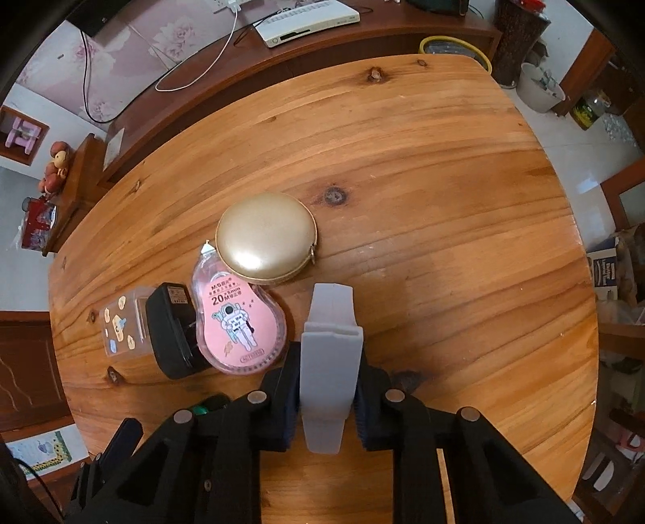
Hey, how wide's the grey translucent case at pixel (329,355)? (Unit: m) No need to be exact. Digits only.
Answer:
0.02
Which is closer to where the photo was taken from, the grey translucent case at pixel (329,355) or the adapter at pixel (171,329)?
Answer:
grey translucent case
